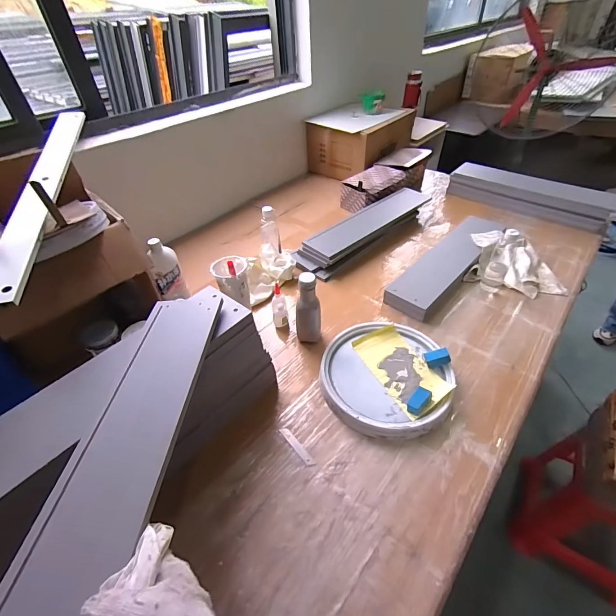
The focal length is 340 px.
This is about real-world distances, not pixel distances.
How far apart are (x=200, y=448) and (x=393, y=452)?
378 mm

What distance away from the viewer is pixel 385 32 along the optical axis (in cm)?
183.3

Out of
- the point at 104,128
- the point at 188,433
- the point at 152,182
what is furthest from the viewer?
the point at 152,182

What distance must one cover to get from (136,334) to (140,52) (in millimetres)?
2086

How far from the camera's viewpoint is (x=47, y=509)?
38.9 cm

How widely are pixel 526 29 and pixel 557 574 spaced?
2442 mm

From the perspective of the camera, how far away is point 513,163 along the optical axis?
240.3cm

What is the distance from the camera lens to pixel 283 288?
1.110 m

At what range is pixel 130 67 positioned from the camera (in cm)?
198.3

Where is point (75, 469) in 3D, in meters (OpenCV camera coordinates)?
(-0.291, 0.201, 0.425)

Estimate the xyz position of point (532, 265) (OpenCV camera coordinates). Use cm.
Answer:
(72.0, -13.5, 109.3)

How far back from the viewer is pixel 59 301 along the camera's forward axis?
0.754m

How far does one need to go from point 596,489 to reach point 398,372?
70.0 centimetres

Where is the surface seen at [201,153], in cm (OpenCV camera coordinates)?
(-42.9, -62.2, 136.4)

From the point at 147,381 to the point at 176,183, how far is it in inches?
40.30

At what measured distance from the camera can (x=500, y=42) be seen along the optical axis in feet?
6.049

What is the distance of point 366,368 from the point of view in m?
0.810

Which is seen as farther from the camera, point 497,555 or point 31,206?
point 497,555

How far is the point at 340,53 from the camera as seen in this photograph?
1.625m

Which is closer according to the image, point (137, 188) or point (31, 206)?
point (31, 206)

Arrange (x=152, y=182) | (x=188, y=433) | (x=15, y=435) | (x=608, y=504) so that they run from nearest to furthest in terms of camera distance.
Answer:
(x=15, y=435) < (x=188, y=433) < (x=608, y=504) < (x=152, y=182)

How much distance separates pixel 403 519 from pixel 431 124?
7.037 feet

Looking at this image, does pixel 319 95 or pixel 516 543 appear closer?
pixel 516 543
